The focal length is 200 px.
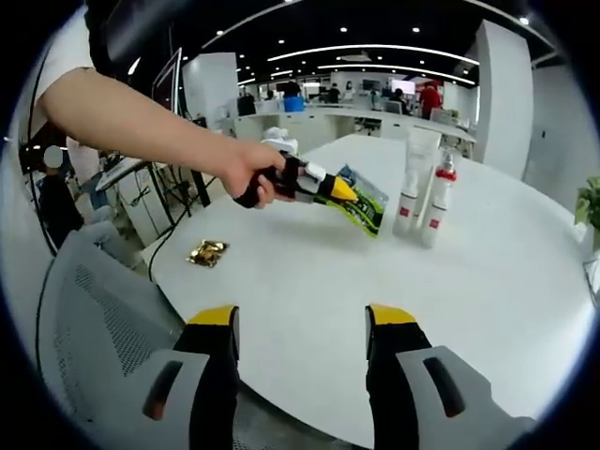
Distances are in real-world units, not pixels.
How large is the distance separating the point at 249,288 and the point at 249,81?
5.962 metres

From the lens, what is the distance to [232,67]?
11.235ft

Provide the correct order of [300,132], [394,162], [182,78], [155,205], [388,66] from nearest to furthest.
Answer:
1. [394,162]
2. [155,205]
3. [300,132]
4. [182,78]
5. [388,66]

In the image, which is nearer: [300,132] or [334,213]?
[334,213]

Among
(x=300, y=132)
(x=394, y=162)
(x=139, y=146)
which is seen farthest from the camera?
(x=300, y=132)

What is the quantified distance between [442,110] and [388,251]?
3.957 meters

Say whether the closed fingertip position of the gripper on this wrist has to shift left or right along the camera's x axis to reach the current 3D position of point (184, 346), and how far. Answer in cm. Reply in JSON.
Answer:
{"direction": "left", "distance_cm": 6.2}

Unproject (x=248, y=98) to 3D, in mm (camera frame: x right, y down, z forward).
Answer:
(-956, -2206, 2990)

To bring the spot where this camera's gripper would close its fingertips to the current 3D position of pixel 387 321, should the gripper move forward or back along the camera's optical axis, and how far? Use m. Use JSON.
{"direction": "back", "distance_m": 0.045}

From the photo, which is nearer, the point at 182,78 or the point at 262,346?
the point at 262,346

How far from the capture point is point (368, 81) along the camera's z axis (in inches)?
166.72

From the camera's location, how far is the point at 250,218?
1.322 ft

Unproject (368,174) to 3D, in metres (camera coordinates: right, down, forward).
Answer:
(0.197, -0.137, 0.551)

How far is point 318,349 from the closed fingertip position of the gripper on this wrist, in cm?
10.2

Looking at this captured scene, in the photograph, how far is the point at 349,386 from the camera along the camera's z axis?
0.469ft

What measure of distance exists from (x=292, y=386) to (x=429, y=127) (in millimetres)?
2528

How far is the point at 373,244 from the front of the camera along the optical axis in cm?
31.5

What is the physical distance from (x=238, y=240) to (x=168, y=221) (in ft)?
5.278

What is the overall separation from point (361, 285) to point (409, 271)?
8.0 centimetres

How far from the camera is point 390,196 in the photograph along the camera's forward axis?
17.29 inches

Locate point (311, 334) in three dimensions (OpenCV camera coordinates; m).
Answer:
(0.011, 0.129, 0.200)

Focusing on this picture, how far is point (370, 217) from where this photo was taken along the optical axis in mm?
309

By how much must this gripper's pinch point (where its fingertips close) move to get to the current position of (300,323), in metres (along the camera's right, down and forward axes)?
(-0.013, 0.066, 0.085)

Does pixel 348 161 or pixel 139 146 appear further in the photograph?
pixel 348 161

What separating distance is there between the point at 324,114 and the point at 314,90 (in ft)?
10.694

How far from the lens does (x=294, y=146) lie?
312mm

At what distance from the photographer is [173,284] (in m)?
0.263
